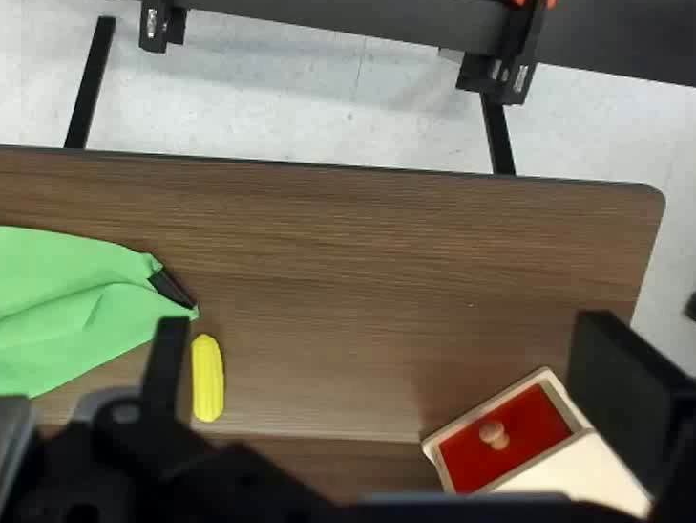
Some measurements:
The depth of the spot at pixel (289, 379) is 27 inches.
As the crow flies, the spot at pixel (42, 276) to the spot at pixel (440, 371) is 16 inches.
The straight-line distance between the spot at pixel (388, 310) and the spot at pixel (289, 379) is 5 inches.
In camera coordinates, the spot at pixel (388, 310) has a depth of 26 inches.
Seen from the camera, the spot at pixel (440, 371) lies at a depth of 27 inches.
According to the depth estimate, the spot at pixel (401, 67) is 50 inches from the camera.
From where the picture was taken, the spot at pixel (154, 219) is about 25 inches away.
